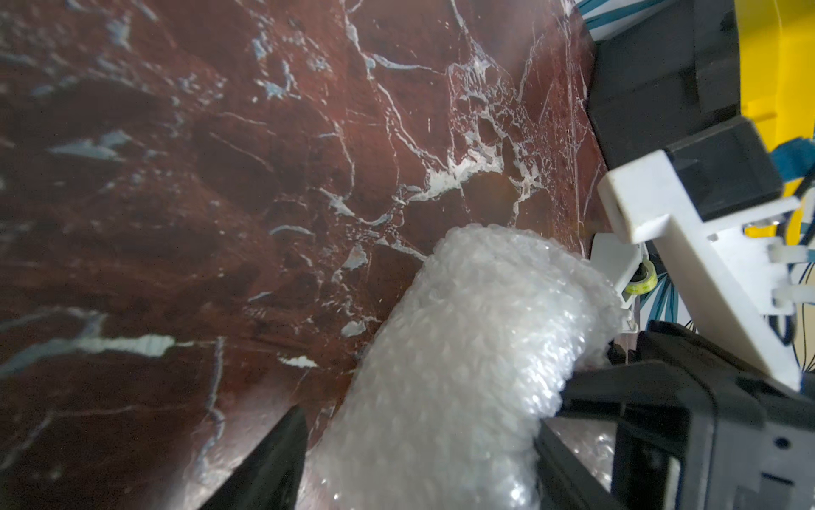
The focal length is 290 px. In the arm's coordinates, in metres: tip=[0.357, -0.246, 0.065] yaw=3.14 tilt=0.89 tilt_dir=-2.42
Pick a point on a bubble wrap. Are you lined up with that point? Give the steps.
Bubble wrap: pixel (471, 427)
Where the gripper would land if it went straight down: (335, 378)
Gap right in the picture ≈ 0.004 m
Gap up in the picture ≈ 0.002 m
Picture right, in the arm's axes = (cos(yaw), sin(yaw)) = (cos(3.14), sin(3.14)) = (-1.000, 0.002)
Picture up, in the arm's axes = (-sin(yaw), cos(yaw)) = (-0.002, -1.000)
Move = gap right · picture right + gap up · picture up = 0.004 · (-1.000, 0.002) + 0.002 · (-0.002, -1.000) = (-0.004, -0.002) m
New position = tip + move = (0.357, -0.246) + (-0.004, -0.002) = (0.353, -0.248) m
Distance to move = √((-0.004)² + (-0.002)²) = 0.004 m
Lined up (within 0.02 m)? 0.004 < 0.02, so yes
